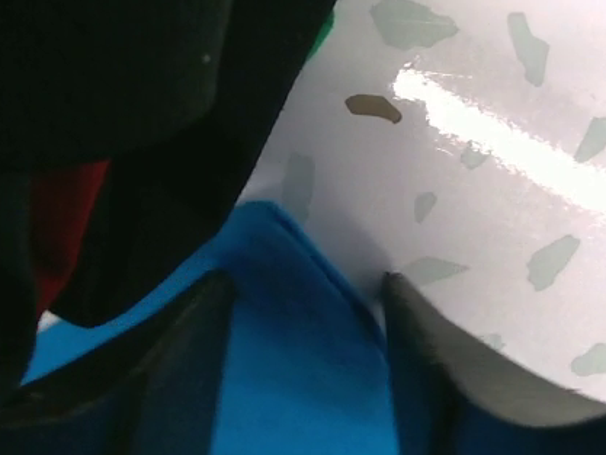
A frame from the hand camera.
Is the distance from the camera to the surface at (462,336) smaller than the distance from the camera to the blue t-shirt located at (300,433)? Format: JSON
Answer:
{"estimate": true}
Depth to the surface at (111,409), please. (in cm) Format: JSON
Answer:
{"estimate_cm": 7.1}
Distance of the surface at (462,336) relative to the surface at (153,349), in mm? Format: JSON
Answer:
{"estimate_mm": 52}
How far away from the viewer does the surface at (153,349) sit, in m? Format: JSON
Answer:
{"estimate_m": 0.094}
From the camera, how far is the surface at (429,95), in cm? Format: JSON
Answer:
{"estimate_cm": 13.6}
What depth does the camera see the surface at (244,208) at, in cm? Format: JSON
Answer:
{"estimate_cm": 14.7}
